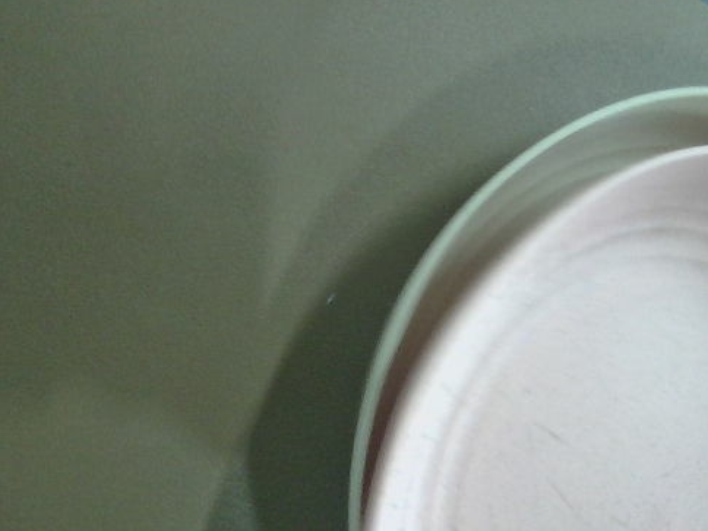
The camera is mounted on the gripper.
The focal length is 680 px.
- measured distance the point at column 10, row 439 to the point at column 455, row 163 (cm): 14.3
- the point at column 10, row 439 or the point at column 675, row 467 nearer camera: point at column 10, row 439
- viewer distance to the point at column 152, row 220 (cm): 17.8
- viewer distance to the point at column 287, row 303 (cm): 19.1
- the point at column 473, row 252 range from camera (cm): 20.0
